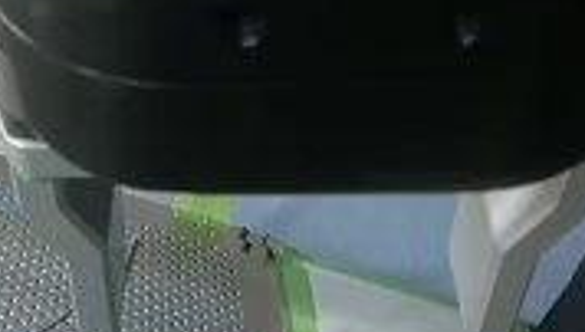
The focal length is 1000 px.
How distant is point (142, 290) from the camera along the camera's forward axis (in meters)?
0.947

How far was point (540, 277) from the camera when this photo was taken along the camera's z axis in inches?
53.00

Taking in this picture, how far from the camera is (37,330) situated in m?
0.825

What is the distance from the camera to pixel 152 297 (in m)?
0.943

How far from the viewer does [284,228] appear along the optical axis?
131.4cm

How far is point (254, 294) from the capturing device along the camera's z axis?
1.025m

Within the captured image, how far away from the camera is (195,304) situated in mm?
962
